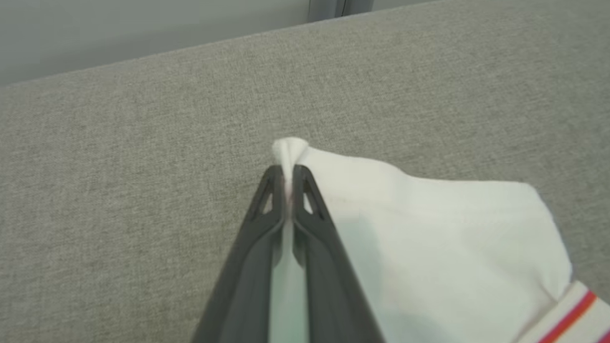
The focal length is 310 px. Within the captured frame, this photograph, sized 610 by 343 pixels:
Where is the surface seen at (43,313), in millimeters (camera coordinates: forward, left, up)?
(112, 105, -58)

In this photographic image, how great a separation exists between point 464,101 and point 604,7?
13.3 cm

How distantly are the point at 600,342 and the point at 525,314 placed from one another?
0.088 feet

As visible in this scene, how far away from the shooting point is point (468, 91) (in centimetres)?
15.5

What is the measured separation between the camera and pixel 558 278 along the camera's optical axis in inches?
4.83

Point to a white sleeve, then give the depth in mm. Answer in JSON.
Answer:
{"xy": [441, 243], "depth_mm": 128}

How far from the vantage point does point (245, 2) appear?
417 mm

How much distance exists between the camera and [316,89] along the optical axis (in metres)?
0.155

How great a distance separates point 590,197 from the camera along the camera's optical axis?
13.7cm

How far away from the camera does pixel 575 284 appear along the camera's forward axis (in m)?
0.123

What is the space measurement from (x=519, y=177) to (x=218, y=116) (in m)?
0.141

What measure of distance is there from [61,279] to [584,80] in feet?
0.874

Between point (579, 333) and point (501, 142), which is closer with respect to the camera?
point (579, 333)

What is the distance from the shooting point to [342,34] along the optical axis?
175 mm

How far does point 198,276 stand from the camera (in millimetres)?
119

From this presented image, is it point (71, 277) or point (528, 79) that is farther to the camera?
point (528, 79)

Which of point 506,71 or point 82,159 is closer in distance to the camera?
point 82,159

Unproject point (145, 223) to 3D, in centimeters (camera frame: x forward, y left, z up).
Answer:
(12.6, 6.9, -2.2)
